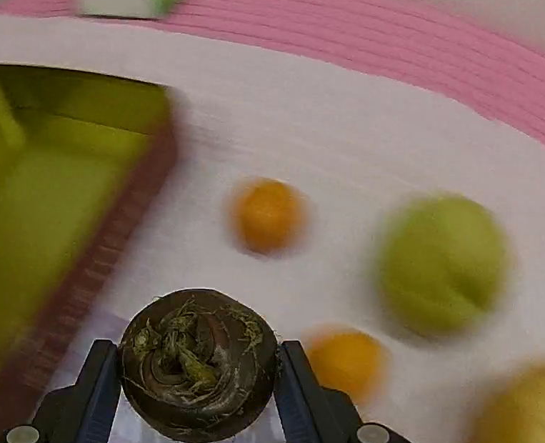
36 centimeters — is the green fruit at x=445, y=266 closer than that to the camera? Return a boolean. true
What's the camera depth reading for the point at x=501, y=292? 18.8 centimeters
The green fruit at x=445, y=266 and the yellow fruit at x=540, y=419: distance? 7.8 centimeters
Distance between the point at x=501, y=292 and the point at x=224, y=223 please 15.3 centimeters
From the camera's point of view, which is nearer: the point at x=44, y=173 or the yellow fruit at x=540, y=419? the yellow fruit at x=540, y=419
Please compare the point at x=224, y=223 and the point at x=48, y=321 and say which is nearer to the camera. the point at x=48, y=321
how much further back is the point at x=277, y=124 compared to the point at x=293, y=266 6.2 centimeters
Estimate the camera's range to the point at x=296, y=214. 23.0 centimeters
